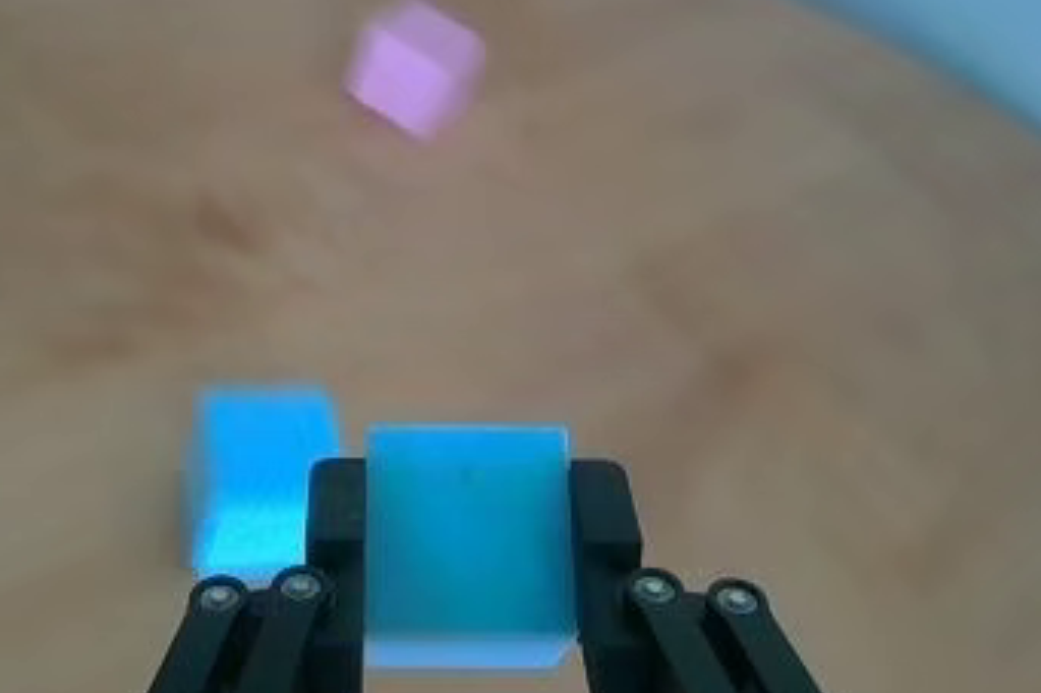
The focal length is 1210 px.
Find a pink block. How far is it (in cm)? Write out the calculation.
Pixel: (419, 62)
Opposite edges: (385, 118), (445, 15)
Apparent size = sqrt((445 - 385)^2 + (118 - 15)^2) = 119 px
Real size: about 4.2 cm
Depth = focal length * real size / apparent size = 1210 * 4.2 / 119 = 42.7 cm
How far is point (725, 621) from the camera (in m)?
0.134
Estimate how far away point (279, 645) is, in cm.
12.8
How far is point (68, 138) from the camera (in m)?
0.370
